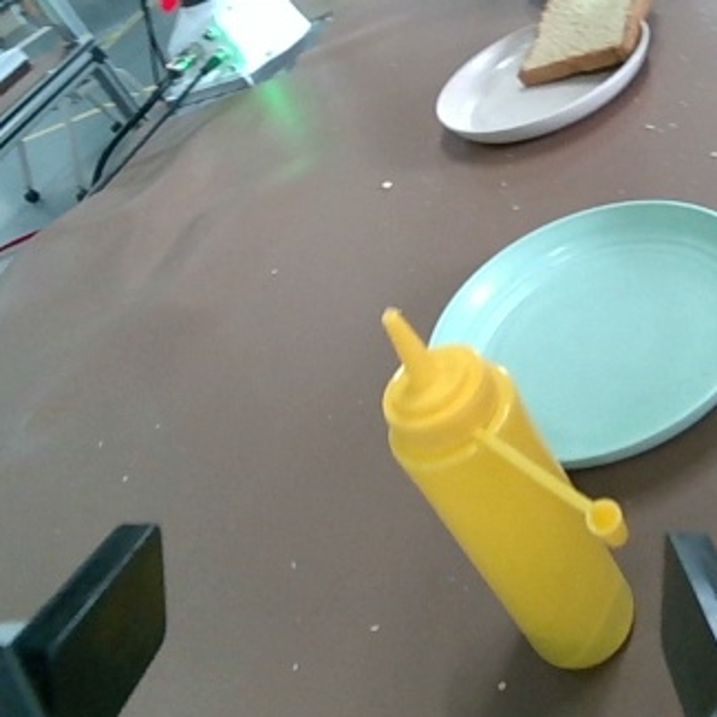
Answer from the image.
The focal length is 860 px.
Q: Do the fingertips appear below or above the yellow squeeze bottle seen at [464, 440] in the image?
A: below
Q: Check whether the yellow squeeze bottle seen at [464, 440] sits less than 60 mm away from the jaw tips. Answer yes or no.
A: no
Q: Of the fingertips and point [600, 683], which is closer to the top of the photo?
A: the fingertips
